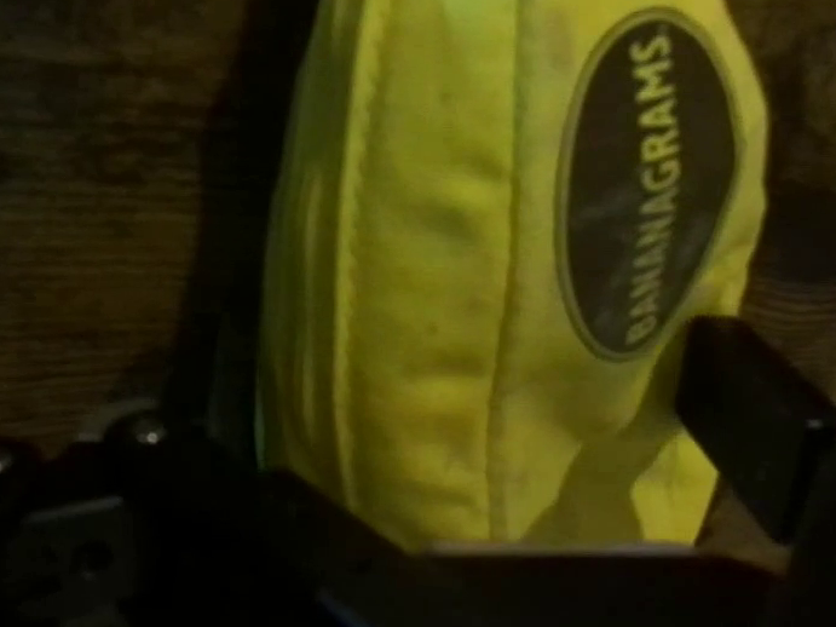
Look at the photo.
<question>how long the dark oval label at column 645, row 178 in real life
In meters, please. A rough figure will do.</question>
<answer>Probably 0.05 m.</answer>
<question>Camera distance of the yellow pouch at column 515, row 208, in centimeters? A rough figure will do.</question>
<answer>12 cm from the camera.</answer>
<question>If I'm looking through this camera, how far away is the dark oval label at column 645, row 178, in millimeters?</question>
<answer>125 mm or so.</answer>
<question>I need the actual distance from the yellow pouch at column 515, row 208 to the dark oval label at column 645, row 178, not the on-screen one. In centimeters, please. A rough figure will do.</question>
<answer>approx 2 cm</answer>
